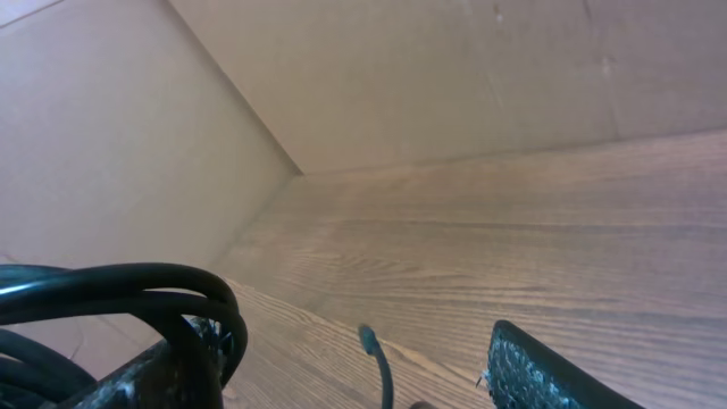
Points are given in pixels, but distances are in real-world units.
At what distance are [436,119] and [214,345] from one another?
25.14 inches

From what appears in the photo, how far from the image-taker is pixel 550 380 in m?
0.07

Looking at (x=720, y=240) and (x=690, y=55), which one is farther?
(x=690, y=55)

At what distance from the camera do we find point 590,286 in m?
0.38

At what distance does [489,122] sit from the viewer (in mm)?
610

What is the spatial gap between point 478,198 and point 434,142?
0.17 metres

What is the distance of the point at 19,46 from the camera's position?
0.75 m

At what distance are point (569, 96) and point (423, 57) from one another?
0.736 feet

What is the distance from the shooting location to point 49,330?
77.1 centimetres

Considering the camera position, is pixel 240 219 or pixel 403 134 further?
pixel 240 219

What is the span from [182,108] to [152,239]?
1.115 ft

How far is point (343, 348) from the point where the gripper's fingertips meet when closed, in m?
0.46

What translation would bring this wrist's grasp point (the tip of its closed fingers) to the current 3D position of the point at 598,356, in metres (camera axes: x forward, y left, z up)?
(0.239, -0.217, -0.106)

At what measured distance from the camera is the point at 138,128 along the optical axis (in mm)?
884

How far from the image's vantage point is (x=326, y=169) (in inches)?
40.32

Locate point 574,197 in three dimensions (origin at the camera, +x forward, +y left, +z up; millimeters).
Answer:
(482, -281, 7)

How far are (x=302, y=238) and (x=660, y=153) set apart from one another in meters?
0.64

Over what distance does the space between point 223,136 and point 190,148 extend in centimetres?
9.4

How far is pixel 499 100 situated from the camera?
1.876 ft

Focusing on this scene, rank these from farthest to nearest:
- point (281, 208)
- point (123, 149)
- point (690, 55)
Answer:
point (281, 208) > point (123, 149) > point (690, 55)

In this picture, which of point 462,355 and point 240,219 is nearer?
point 462,355

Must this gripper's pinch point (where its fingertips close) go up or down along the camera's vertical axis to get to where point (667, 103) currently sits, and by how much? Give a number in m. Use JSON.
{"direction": "up", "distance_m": 0.155}

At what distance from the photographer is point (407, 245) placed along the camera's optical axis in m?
0.60

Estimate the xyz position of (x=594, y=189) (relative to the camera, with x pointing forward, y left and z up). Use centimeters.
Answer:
(47.3, -30.3, 1.7)

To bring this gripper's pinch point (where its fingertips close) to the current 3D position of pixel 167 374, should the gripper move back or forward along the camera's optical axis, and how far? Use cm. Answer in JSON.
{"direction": "back", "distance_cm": 2.8}

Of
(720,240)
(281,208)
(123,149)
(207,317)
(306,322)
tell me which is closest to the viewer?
(207,317)

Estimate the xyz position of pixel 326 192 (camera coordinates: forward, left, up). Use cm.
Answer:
(93.7, 8.6, 2.5)
